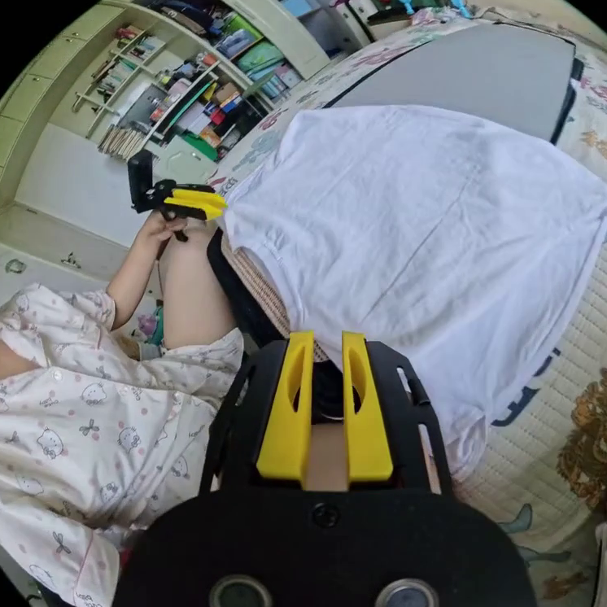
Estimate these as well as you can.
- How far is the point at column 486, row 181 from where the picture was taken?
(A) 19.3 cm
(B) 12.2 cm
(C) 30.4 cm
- (A)
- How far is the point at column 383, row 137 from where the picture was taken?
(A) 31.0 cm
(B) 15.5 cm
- (A)
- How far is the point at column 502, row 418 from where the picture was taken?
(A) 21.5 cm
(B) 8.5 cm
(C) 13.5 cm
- (C)
